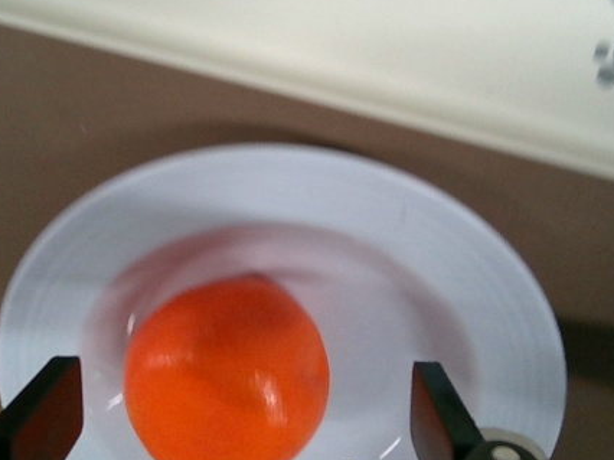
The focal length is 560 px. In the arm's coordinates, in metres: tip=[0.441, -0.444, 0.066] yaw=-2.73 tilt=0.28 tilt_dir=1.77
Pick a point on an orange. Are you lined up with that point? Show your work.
Orange: pixel (228, 365)
Going straight down, the gripper lands at: (264, 289)
Offset right in the image ≈ -0.011 m
Offset up in the image ≈ -0.016 m
Image right, in the arm's axes = (cos(yaw), sin(yaw)) = (cos(-2.73), sin(-2.73)) = (-0.916, -0.400)
Image up, in the arm's axes = (-sin(yaw), cos(yaw)) = (0.400, -0.916)
Move = offset right × image right + offset up × image up = -0.011 × (-0.916, -0.400) + (-0.016) × (0.400, -0.916) = (0.004, 0.019) m
New position = tip + move = (0.441, -0.444) + (0.004, 0.019) = (0.445, -0.425) m
Length of the move = √(0.004² + 0.019²) = 0.019 m
Lined up (within 0.02 m)? 0.019 < 0.02, so yes
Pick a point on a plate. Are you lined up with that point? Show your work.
Plate: pixel (404, 279)
Going straight down, the gripper lands at: (264, 289)
Offset right in the image ≈ 0.054 m
Offset up in the image ≈ 0.004 m
Image right, in the arm's axes = (cos(yaw), sin(yaw)) = (cos(-2.73), sin(-2.73)) = (-0.916, -0.400)
Image up, in the arm's axes = (-sin(yaw), cos(yaw)) = (0.400, -0.916)
Move = offset right × image right + offset up × image up = 0.054 × (-0.916, -0.400) + 0.004 × (0.400, -0.916) = (-0.048, -0.025) m
New position = tip + move = (0.441, -0.444) + (-0.048, -0.025) = (0.393, -0.469) m
Length of the move = √((-0.048)² + (-0.025)²) = 0.054 m
Lined up (within 0.02 m)? 0.054 ≥ 0.02, so no
